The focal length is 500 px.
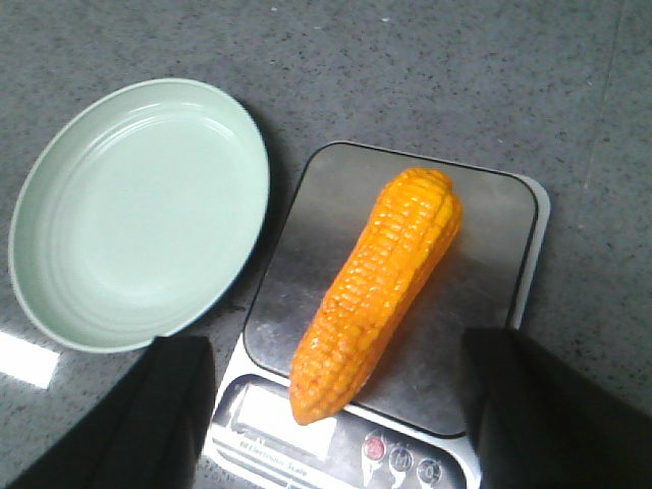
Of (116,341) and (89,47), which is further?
(89,47)

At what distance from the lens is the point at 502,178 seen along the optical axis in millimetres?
282

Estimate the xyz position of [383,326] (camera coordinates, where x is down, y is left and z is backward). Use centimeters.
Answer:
(4.4, -2.9, -23.8)

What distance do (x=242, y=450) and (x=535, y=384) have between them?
0.23 m

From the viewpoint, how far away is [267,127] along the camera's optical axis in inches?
15.06

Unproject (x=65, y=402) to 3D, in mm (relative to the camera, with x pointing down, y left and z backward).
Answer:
(117, 177, -349)

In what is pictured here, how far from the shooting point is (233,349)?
12.79 inches

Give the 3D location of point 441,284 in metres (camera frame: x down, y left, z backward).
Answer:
(0.028, -0.065, -0.273)

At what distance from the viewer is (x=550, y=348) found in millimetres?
281

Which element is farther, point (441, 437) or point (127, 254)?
point (127, 254)

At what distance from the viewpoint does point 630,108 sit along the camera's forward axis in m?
0.32

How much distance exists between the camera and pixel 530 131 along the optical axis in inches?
12.86

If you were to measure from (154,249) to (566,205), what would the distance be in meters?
0.28

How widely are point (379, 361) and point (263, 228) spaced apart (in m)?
0.13

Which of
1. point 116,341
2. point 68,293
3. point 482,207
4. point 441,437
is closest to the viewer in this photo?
point 441,437

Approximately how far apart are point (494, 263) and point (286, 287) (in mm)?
116

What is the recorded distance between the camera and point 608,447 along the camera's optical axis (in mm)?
68

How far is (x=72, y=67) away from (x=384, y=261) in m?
0.38

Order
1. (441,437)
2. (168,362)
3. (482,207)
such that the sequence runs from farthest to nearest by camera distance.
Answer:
(482,207), (441,437), (168,362)

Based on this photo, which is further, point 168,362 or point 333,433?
point 333,433

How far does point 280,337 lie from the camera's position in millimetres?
285

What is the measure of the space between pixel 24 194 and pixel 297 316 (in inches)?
10.37

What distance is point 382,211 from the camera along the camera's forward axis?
252mm
